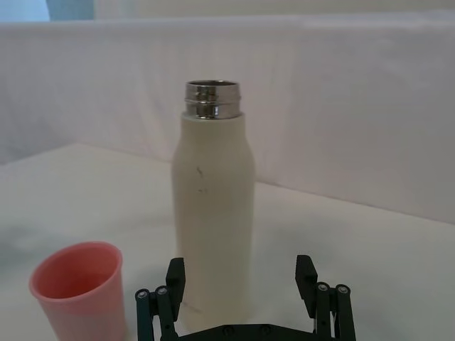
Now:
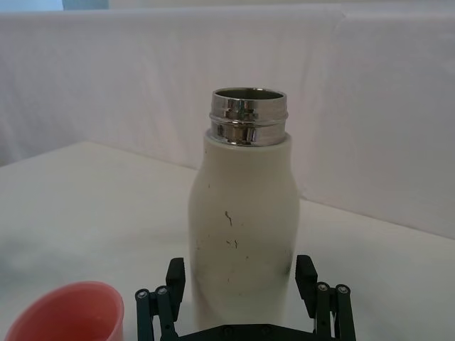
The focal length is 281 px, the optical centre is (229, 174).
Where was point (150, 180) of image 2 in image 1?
[138, 175]
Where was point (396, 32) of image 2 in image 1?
[345, 38]
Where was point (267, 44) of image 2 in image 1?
[240, 49]
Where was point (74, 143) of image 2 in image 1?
[63, 144]
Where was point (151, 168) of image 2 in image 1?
[138, 164]
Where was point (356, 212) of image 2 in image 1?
[323, 195]
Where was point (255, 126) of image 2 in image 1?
[217, 105]
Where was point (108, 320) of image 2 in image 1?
[108, 273]
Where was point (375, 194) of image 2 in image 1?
[338, 178]
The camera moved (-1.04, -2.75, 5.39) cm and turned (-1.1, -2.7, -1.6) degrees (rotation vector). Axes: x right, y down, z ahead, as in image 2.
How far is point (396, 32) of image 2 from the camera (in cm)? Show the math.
In image 1: (345, 38)
Lens distortion: small
Without the rotation = (345, 38) rotated by (1.1, 2.7, 1.6) degrees = (366, 32)
Parallax in x = 366 - 396 = -30 px
Pixels from centre = 366 - 229 = 137 px
Depth = (focal length * move right - pixels from centre * move ahead) / parallax = (281 * (-1.04) - 137 * 5.39) / (-30) = (-292.24 - 738.43) / (-30) = -1030.67 / (-30) = 34.4 cm
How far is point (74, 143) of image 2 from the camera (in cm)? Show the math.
In image 1: (63, 144)
Lens distortion: small
Without the rotation = (63, 144) rotated by (1.1, 2.7, 1.6) degrees = (81, 135)
Parallax in y = 135 - 143 = -8 px, too small to triangulate
Depth: about 75.6 cm
